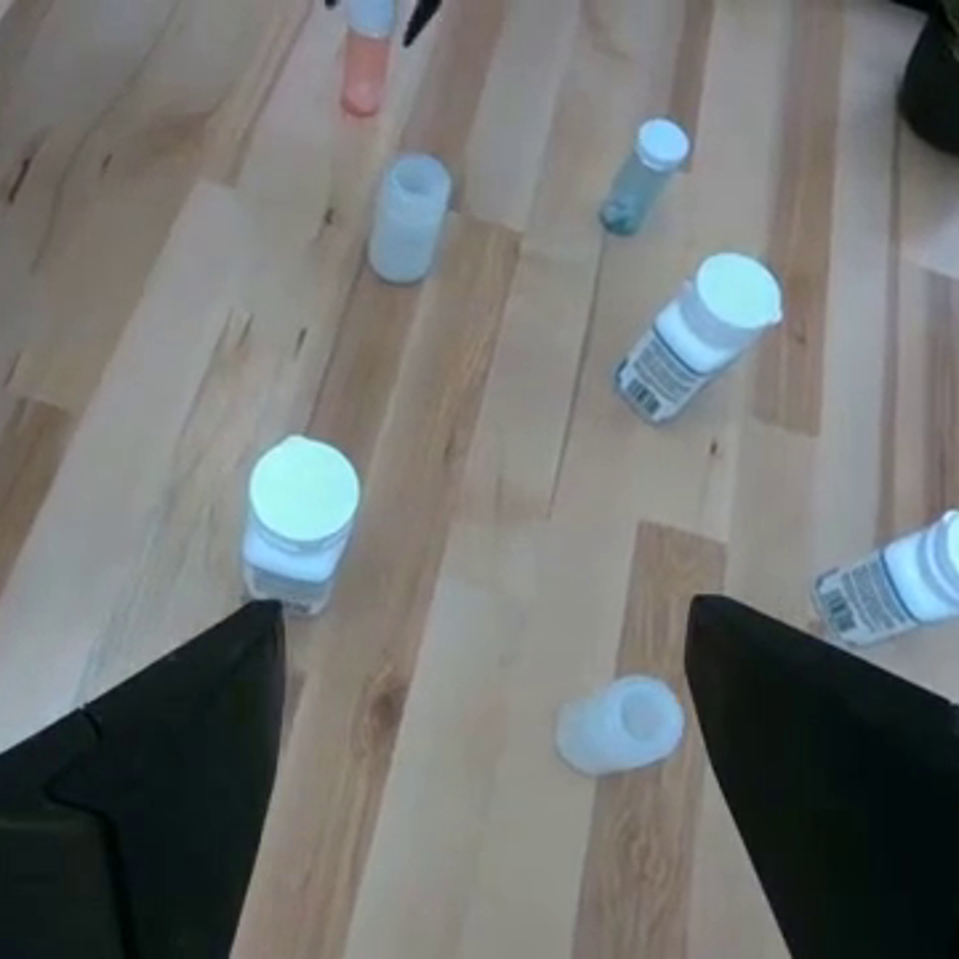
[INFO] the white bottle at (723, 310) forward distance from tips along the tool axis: 27.5cm
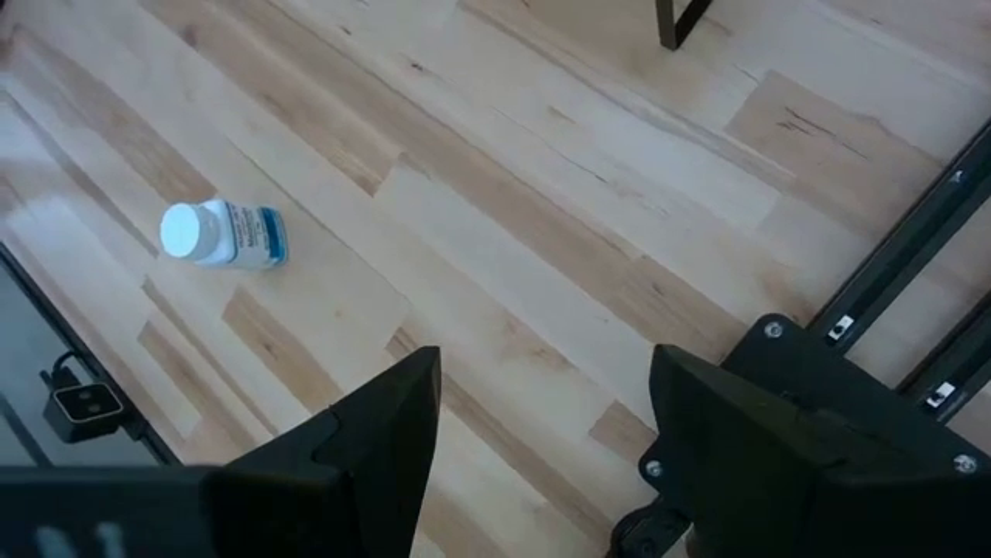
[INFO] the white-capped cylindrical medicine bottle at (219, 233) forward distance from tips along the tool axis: 25.9cm
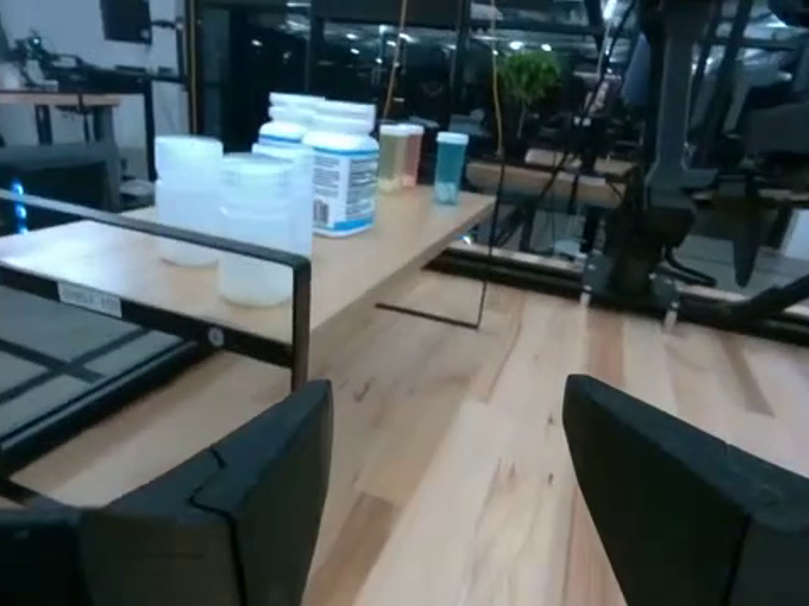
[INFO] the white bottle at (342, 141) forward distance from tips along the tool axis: 25.9cm
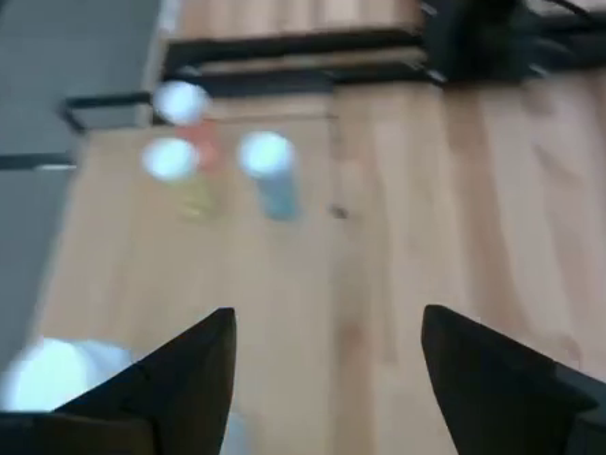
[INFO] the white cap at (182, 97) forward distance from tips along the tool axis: 19.1cm
